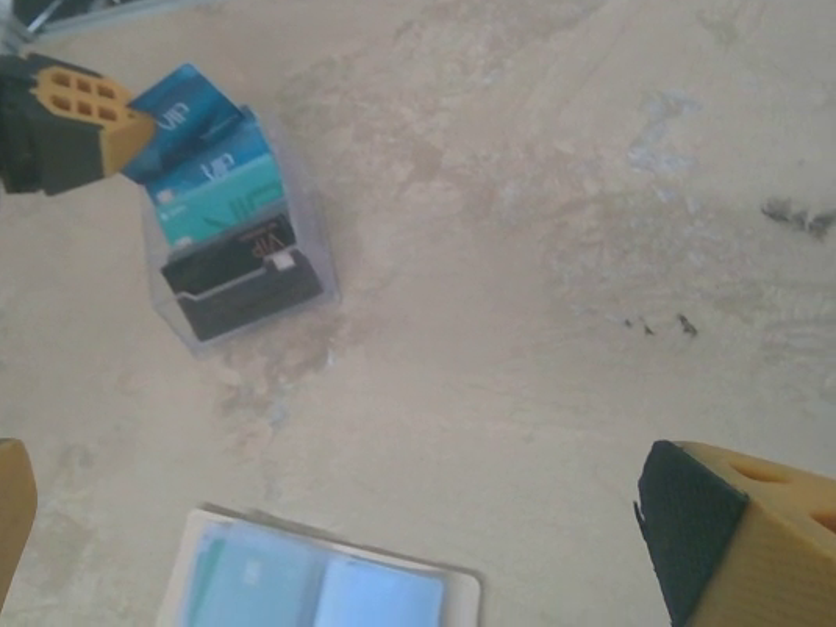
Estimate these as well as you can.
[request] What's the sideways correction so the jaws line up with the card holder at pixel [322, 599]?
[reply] left 0.007 m
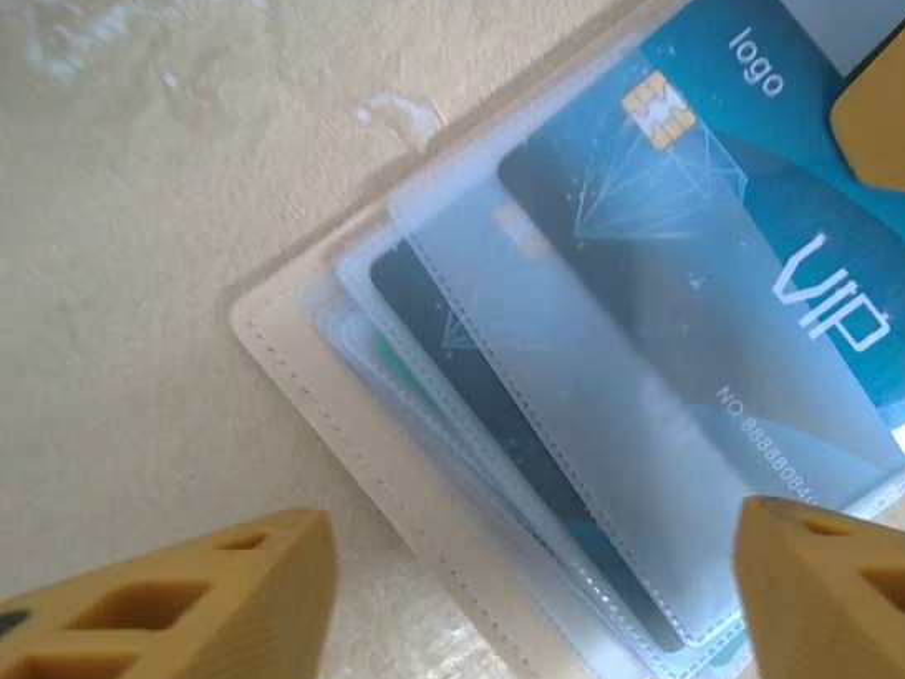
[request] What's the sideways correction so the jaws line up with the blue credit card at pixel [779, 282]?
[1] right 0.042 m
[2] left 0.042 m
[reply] [1]
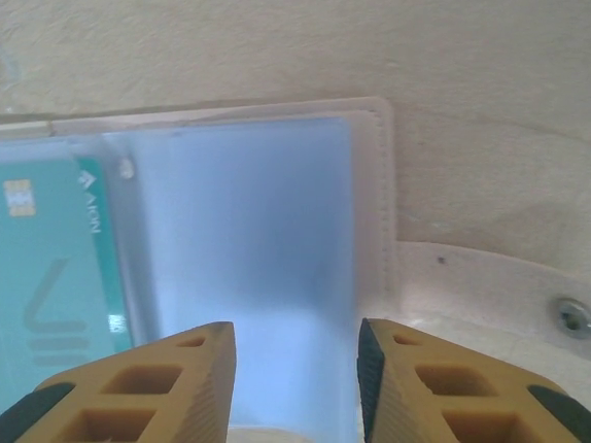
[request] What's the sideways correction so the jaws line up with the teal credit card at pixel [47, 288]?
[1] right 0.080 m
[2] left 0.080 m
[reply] [2]
